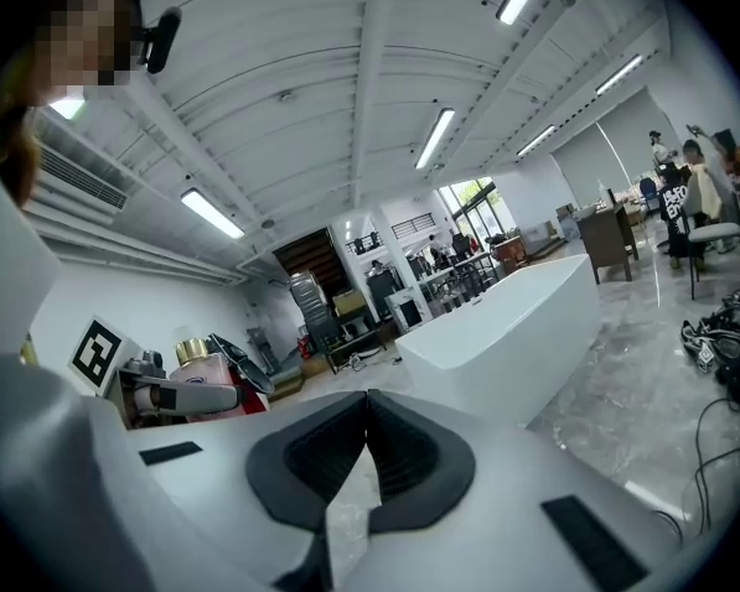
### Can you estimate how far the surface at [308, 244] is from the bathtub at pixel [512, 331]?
About 13.2 feet.

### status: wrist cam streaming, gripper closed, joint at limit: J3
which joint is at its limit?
J3

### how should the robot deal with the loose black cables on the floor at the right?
Steer around them or lift them clear first so nothing snags.

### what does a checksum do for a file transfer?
It lets the receiver check that the data wasn't corrupted on the way.

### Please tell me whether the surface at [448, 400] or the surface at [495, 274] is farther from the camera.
The surface at [495, 274].

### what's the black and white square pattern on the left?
It looks like a fiducial marker, the kind used for visual tracking.

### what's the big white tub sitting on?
the shiny grey floor

